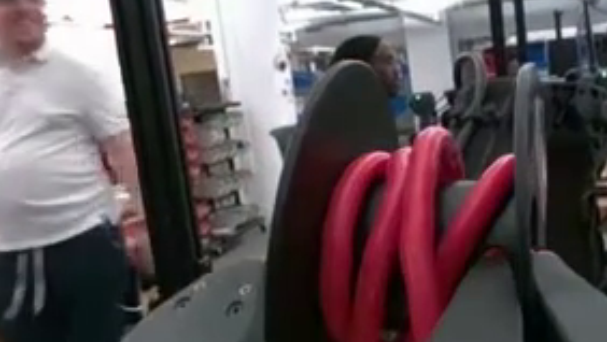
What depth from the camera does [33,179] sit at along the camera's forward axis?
2234mm

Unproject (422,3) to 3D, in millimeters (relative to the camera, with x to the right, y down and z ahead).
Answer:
(910, -1272, 5205)

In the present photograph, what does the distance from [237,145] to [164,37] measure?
5325mm

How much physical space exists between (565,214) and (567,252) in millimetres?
31

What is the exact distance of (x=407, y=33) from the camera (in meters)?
5.121

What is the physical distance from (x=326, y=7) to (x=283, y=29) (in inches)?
14.95

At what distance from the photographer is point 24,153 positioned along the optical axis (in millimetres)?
2232

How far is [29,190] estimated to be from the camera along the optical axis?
2237mm

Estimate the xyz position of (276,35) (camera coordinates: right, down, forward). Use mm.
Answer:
(-179, -1054, 5564)

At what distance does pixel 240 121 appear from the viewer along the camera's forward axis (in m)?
5.890

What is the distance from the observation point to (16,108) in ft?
7.351

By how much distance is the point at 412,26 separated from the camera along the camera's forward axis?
16.793 feet

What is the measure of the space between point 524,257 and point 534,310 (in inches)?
0.59

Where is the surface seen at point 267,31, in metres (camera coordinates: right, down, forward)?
(-0.245, -1.086, 5.570)

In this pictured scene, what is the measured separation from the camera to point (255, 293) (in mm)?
259

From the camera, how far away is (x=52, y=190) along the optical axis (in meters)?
2.246
